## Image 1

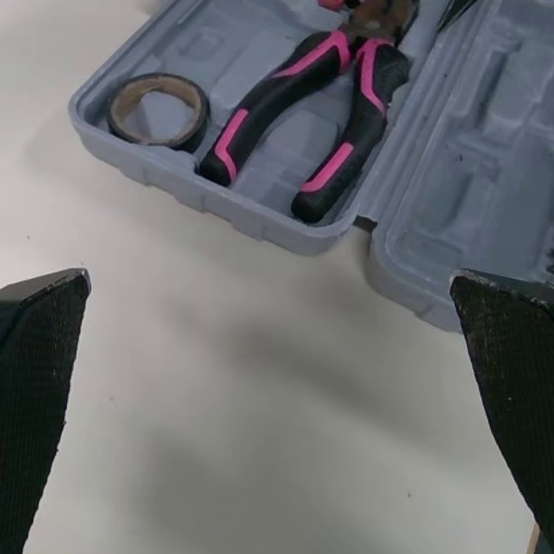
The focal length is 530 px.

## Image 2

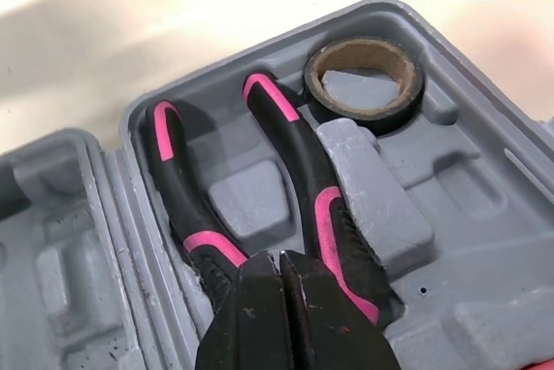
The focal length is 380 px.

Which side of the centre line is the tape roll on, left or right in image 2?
right
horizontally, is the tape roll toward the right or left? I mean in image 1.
left
